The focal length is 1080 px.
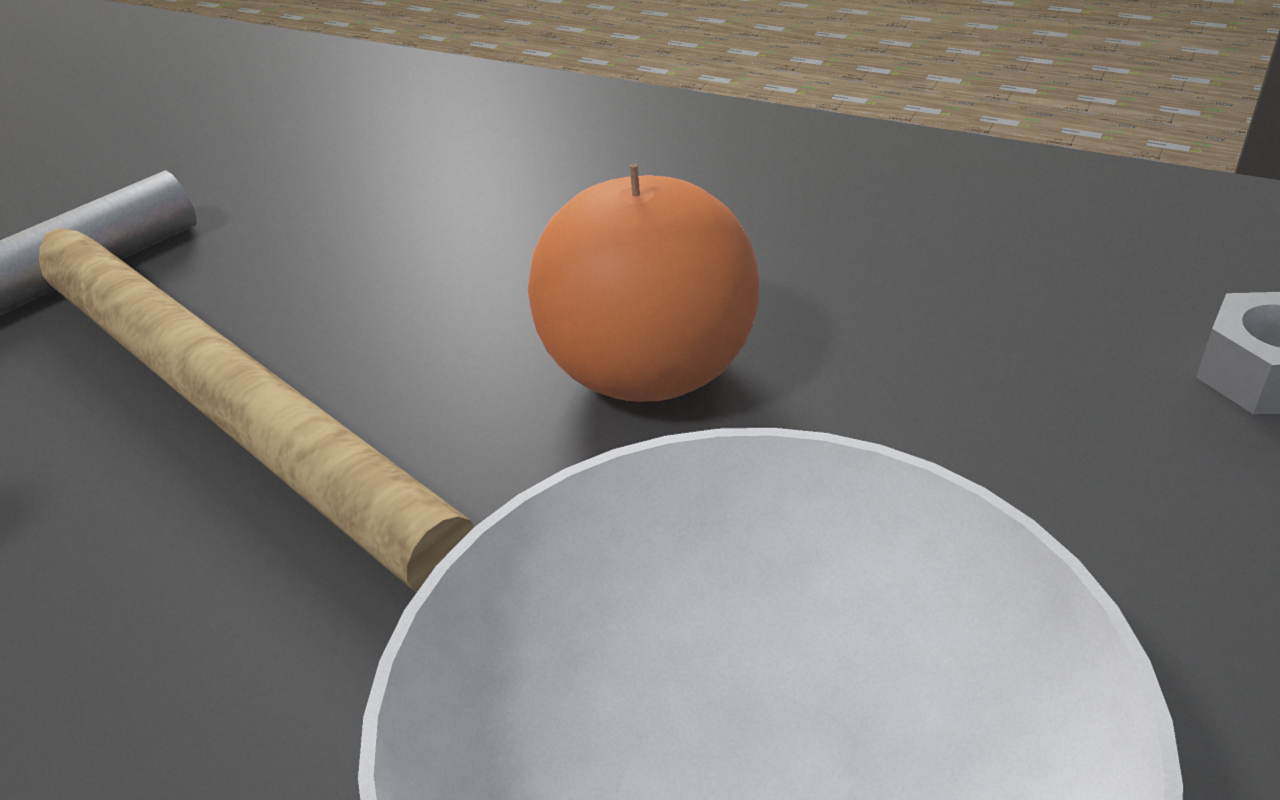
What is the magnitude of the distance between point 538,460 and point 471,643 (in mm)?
103

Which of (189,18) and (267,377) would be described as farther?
(189,18)

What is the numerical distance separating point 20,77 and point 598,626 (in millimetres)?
567

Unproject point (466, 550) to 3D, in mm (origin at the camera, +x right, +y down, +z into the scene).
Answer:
(-41, 36, 254)

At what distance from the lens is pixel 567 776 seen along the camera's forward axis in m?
0.257

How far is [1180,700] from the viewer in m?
0.267

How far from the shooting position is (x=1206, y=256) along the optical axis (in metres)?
0.412

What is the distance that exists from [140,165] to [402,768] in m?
0.420

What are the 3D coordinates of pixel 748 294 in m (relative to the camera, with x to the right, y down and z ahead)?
(0.034, -0.033, 0.341)

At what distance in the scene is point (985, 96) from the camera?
2.526 meters

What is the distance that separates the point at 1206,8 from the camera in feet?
9.274

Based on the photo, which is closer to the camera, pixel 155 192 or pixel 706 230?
pixel 706 230

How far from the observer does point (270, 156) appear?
0.536 meters

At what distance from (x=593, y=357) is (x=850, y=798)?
14.9cm

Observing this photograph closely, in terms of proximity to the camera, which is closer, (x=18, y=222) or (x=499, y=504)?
(x=499, y=504)

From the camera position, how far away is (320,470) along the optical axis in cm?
32.0

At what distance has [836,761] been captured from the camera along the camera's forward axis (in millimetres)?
257
